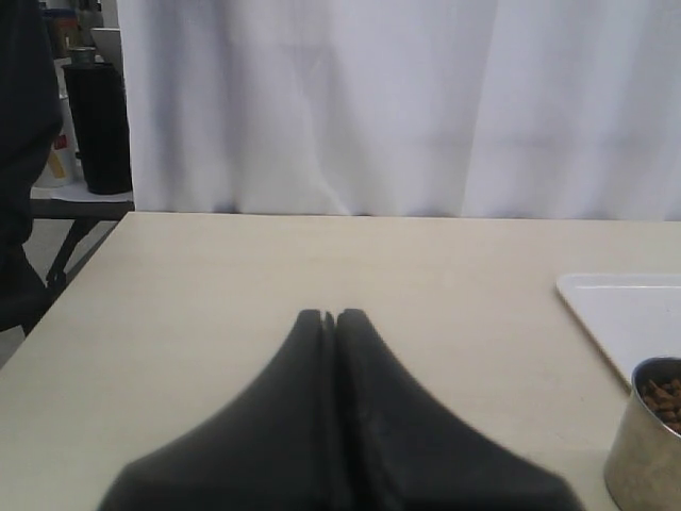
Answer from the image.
Is distance camera to the curtain at (426, 106) smaller than 30 cm? Return a boolean.
Answer:
False
What's the range from the camera to point (638, 340), in cm?
Answer:
I'd say 49.0 cm.
Say the depth of point (198, 350). I need it in cm.
Answer:
44.4 cm, roughly.
Tell me the distance between the camera and point (248, 219). I need it in cm.
Answer:
Depth: 67.6 cm.
